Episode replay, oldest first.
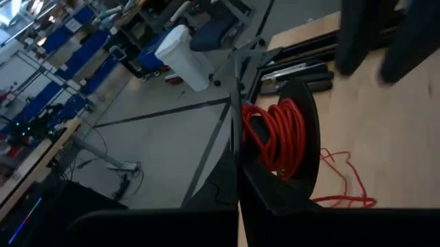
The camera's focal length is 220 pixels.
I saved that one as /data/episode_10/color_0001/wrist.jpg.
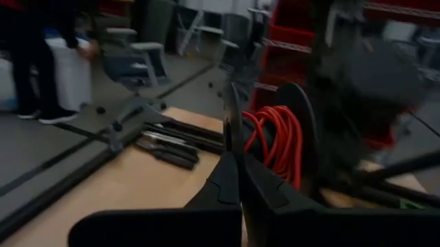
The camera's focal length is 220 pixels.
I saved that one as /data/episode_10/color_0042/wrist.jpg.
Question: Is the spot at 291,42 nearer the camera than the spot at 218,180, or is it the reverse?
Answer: The spot at 218,180.

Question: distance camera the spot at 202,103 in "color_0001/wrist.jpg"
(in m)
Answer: Approximately 2.30 meters.

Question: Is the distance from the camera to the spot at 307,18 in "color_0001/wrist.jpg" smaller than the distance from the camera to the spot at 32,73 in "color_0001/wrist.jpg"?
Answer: Yep.

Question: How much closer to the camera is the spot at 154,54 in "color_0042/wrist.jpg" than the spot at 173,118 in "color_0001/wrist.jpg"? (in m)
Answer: 0.70 meters.

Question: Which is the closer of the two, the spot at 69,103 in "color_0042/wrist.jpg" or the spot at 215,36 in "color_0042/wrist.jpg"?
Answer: The spot at 69,103 in "color_0042/wrist.jpg".

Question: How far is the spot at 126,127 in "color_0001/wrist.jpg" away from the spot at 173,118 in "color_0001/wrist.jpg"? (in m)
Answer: Approximately 1.13 meters.

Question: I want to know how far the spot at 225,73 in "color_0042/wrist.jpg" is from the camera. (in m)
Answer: Approximately 3.85 meters.

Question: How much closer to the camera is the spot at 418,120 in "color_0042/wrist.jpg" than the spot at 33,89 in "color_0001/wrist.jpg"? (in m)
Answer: 1.22 meters.

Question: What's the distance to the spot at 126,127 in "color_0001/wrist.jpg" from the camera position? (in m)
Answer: Approximately 3.24 meters.

